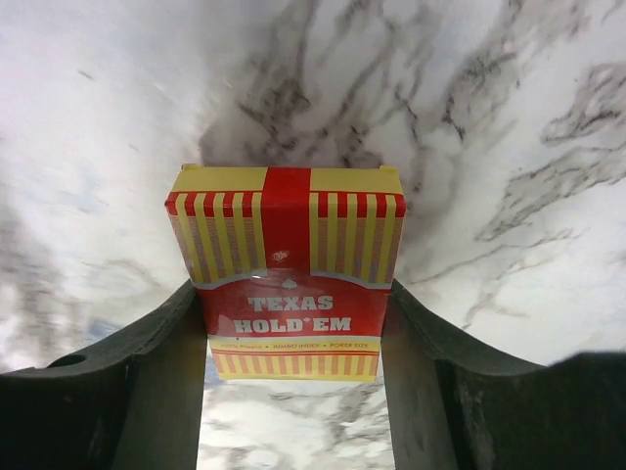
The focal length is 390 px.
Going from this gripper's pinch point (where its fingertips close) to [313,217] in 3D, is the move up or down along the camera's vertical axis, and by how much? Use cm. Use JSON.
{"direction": "up", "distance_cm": 2.5}

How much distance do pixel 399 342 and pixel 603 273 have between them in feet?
0.318

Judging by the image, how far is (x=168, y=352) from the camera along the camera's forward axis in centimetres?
9.7

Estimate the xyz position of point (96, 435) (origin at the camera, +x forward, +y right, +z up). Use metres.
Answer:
(0.066, -0.038, -0.034)

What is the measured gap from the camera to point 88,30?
0.102 metres

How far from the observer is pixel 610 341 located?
0.179m

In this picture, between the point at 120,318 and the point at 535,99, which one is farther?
the point at 120,318

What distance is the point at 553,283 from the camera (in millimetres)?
156

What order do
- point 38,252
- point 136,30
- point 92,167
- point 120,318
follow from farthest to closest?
point 120,318
point 38,252
point 92,167
point 136,30

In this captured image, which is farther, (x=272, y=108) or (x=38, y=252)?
(x=38, y=252)

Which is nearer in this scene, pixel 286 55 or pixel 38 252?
pixel 286 55

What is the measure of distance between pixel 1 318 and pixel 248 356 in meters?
0.136

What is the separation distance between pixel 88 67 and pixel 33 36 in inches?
0.56

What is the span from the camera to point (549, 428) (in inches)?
1.87

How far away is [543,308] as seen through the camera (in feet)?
0.545

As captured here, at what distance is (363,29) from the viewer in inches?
3.92

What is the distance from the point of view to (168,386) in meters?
0.097

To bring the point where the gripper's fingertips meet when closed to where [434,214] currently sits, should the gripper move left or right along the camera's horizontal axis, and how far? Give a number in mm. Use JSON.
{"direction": "right", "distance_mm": 48}

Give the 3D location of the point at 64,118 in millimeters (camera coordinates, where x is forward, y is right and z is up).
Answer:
(118, -78, 37)

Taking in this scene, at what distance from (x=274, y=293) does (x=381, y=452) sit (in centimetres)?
20.8

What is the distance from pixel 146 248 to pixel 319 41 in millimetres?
102

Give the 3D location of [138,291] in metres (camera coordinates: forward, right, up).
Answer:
(0.169, -0.078, -0.024)

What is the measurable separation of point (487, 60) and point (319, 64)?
0.149ft

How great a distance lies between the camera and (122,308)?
0.178 m

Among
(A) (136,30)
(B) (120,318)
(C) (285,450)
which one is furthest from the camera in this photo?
(C) (285,450)

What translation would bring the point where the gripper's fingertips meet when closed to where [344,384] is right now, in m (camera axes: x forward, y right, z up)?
(0.063, 0.022, -0.062)

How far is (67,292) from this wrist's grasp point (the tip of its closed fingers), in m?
0.108
